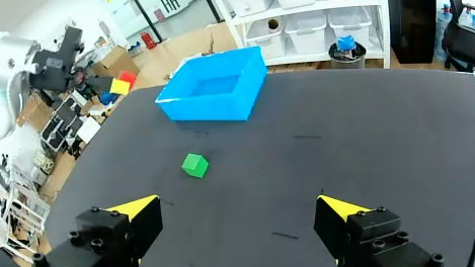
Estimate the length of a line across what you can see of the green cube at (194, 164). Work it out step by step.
Physical size ≈ 4.5 cm
Opposite edges: (183, 160), (207, 169)
Size in the image = √((207 − 183)² + (169 − 160)²) = 26 px
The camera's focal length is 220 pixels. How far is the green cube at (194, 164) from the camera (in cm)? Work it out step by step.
Depth = focal length × physical size ÷ size in the image = 220 × 4.5 ÷ 26 = 38.1 cm
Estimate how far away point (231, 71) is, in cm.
53.0
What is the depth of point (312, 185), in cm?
28.0
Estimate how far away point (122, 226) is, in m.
0.07
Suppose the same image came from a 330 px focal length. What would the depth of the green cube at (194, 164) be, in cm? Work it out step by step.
Depth = focal length × physical size ÷ size in the image = 330 × 4.5 ÷ 26 = 57.1 cm
